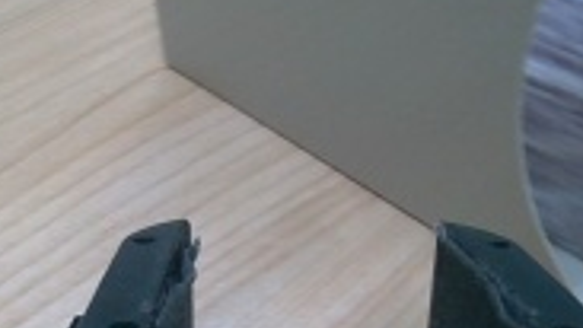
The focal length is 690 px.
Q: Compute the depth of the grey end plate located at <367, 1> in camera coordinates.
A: 5.7 inches
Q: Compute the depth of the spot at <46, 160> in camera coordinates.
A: 7.2 inches
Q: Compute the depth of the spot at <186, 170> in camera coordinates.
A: 7.1 inches
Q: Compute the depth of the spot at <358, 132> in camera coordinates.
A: 6.6 inches
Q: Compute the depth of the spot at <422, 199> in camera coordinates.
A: 6.4 inches
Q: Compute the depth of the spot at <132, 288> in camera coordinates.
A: 3.2 inches
